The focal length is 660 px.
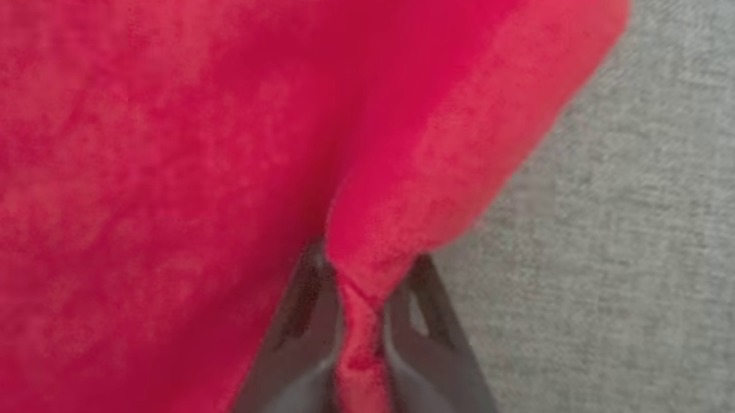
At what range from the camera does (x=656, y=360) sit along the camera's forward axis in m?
0.11

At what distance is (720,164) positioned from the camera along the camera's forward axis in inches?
4.27

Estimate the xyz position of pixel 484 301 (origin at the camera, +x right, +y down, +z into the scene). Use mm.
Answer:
(19, 16, 107)

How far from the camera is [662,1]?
0.11 m

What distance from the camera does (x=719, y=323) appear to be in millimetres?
107

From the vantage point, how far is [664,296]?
107 mm

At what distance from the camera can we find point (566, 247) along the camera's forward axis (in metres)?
0.11

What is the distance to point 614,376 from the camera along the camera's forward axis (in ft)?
0.35

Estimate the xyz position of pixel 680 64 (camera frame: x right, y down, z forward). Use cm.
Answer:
(5.3, -2.4, 11.0)

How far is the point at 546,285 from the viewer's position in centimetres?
10.7

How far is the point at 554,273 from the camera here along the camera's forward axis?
107mm
